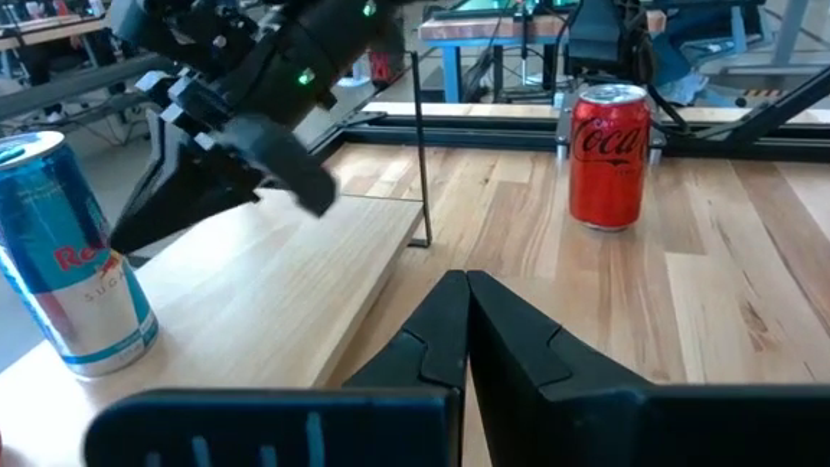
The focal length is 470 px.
Taking depth into account, the plank @ (264, 286) and the red can @ (610, 140) are 29.7 cm apart.
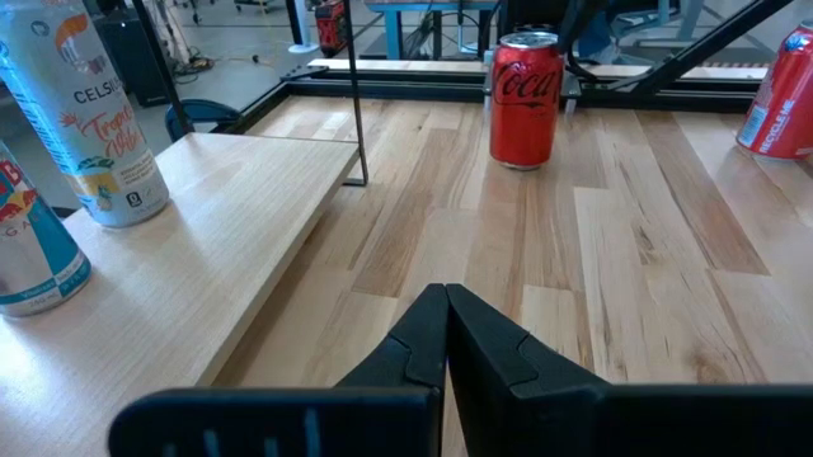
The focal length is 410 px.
Taking depth into account, the plank @ (142, 335) and the red can @ (529, 64) are 35.4 cm apart.
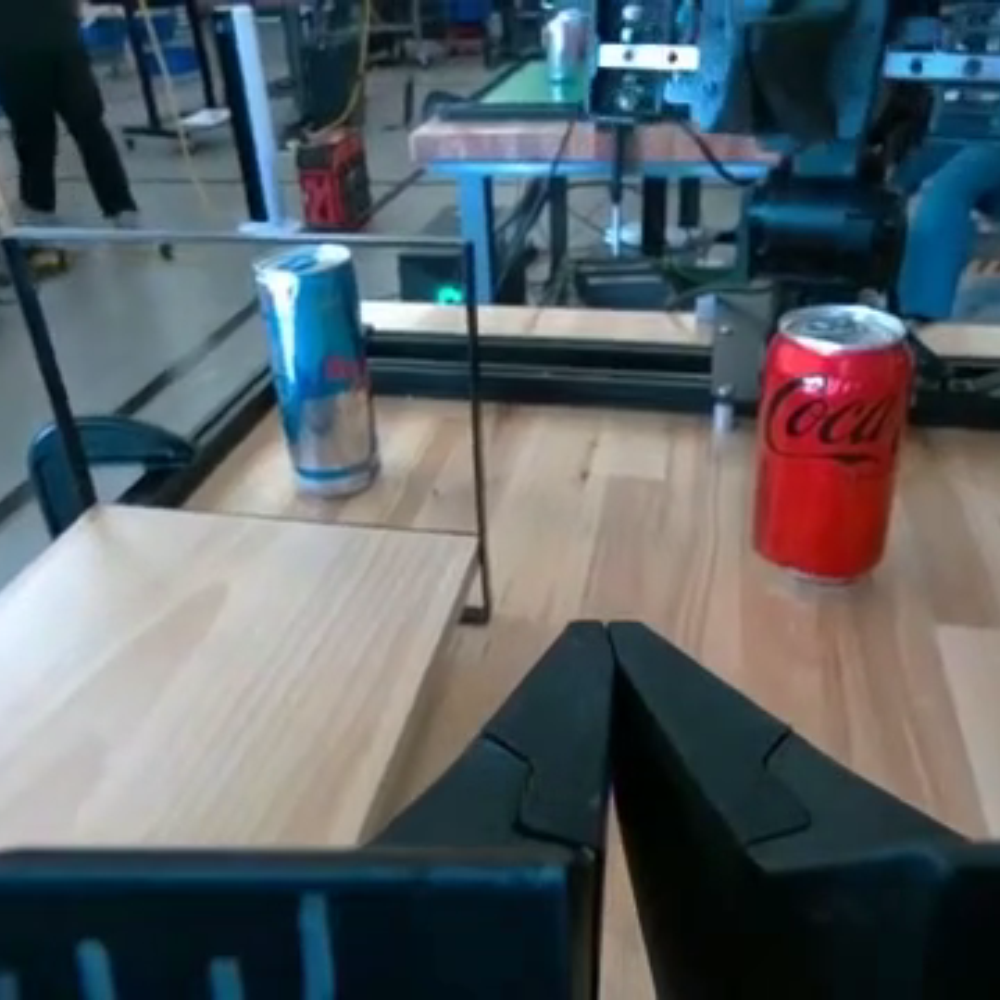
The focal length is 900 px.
Taking depth into account, the plank @ (168, 698) and the red can @ (834, 404) are 29.3 cm apart.
